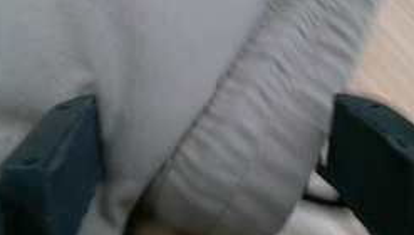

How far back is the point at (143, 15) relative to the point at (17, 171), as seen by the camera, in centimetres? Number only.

5.7

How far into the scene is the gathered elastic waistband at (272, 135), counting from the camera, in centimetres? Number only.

11.1

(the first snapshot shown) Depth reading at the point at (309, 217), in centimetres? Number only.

15.6

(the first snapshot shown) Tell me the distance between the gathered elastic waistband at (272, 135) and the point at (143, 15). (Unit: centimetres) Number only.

5.7

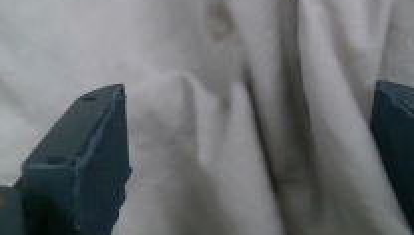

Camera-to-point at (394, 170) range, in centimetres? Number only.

9.0

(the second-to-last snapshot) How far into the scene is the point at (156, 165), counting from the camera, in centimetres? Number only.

10.0

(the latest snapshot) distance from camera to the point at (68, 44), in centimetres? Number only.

14.8

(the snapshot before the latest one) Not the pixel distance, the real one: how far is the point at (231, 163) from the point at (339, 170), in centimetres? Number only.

2.7

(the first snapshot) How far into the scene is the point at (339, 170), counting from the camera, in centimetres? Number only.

9.7

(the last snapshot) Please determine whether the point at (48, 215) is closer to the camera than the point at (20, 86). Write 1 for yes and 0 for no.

1

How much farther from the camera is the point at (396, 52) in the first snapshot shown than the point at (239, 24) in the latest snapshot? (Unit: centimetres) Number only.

8.3

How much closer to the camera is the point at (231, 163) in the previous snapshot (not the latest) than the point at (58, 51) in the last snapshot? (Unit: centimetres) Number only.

4.5

